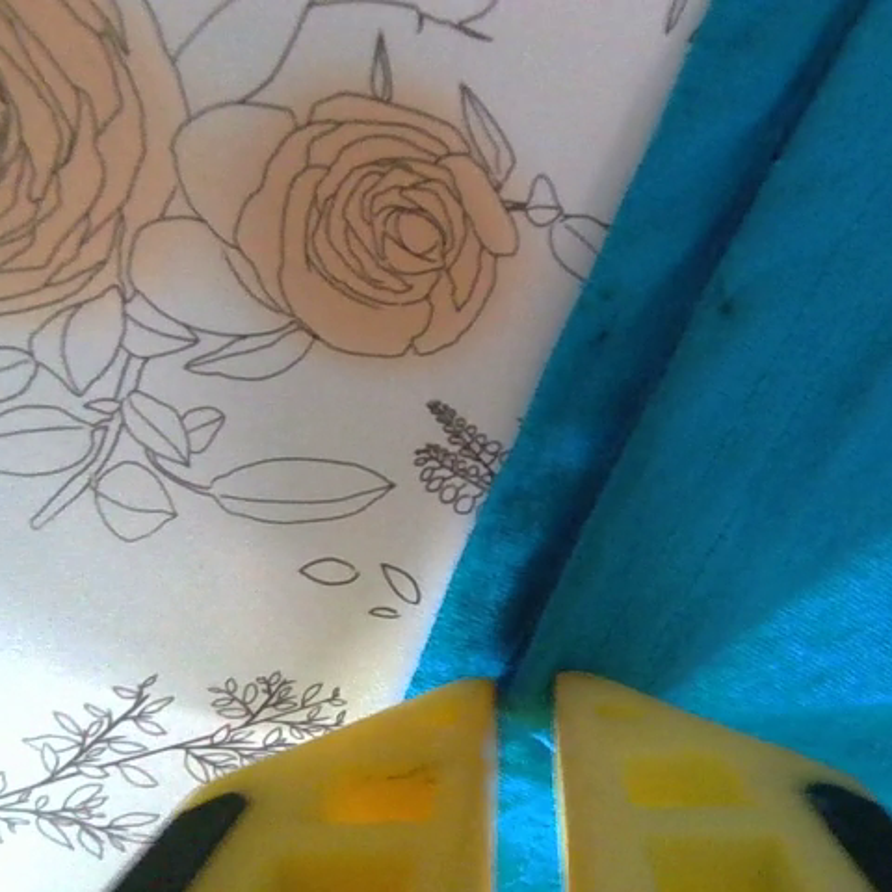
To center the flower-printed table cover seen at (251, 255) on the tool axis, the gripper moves 3 cm to the left and 6 cm up.
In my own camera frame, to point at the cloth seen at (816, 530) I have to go up.
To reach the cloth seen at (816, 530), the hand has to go right.
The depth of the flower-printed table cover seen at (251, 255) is 7 cm.
